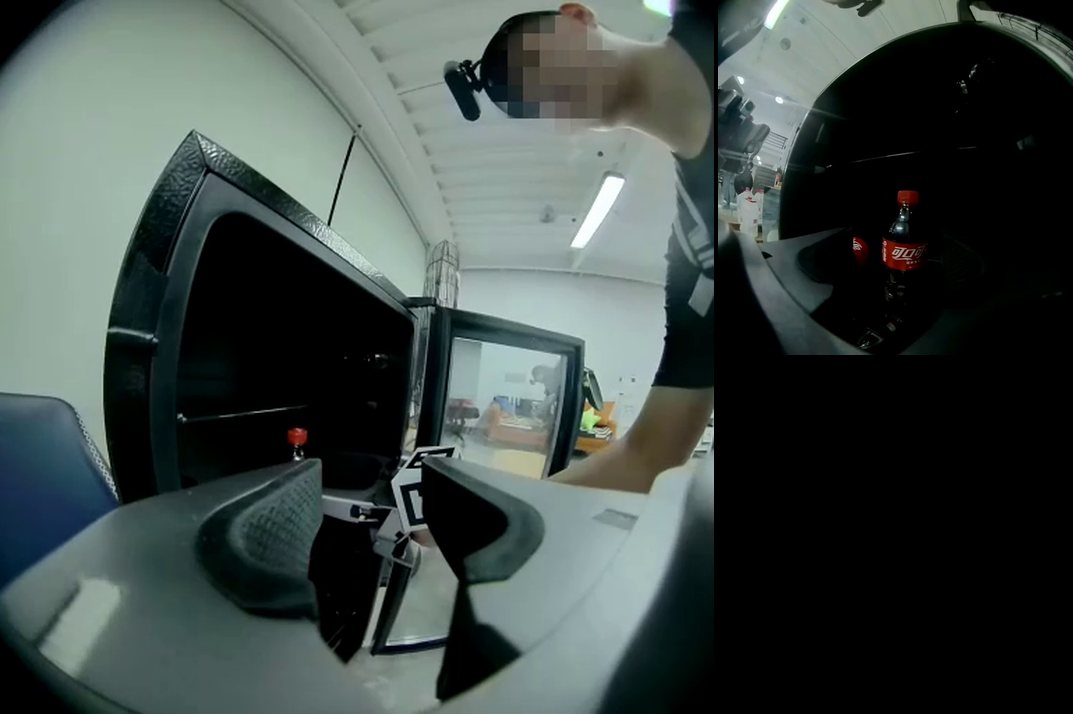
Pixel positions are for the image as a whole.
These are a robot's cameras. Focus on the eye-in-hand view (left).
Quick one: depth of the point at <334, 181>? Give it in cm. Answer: Approximately 102 cm
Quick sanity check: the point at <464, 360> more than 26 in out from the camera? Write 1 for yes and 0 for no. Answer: 0
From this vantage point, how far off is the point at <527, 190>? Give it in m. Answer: Approximately 1.44 m
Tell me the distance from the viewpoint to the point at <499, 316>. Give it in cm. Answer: Approximately 293 cm
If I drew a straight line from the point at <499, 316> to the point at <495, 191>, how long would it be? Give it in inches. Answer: Approximately 75 in
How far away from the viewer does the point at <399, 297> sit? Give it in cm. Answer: Approximately 27 cm
